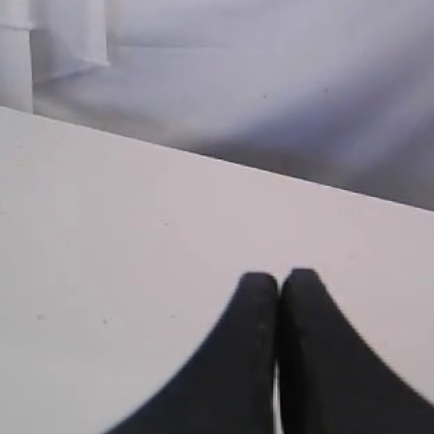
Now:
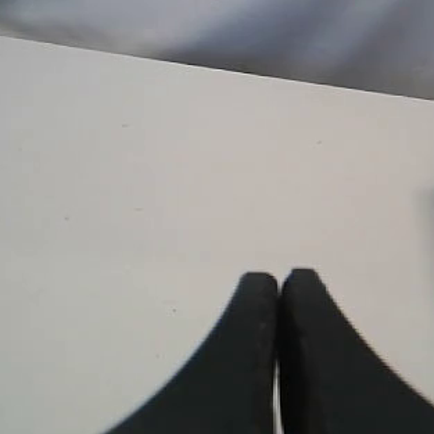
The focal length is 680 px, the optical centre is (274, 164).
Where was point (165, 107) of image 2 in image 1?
[207, 207]
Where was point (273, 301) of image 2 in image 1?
on the gripper
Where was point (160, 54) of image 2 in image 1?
[202, 145]
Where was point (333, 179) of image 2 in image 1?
[362, 299]
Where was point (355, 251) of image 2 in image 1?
hidden
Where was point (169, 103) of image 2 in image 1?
[211, 203]
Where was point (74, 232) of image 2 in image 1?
[112, 337]
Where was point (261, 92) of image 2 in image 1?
[298, 197]
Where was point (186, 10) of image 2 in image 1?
[233, 104]
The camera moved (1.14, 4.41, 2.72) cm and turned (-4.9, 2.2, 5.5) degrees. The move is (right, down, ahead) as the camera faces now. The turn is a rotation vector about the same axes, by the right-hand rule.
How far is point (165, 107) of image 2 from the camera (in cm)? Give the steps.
Match in image 1: (207, 207)
Lens distortion: small
With the camera's turn undone = (207, 207) rotated by (4.9, -2.2, -5.5) degrees = (182, 156)
Disparity in y = 156 − 107 = 49 px
Pixels from centre = 156 − 164 = -8 px
Depth = (focal length × move down − pixels from centre × move ahead) ÷ disparity = (680 × 4.41 − (-8) × 2.72) ÷ 49 = (2998.8 − (-21.76)) ÷ 49 = 3020.56 ÷ 49 = 61.6 cm
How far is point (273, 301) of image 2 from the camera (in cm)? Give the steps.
Match in image 1: it moves with the camera, so can't triangulate
Depth ≈ 10.2 cm
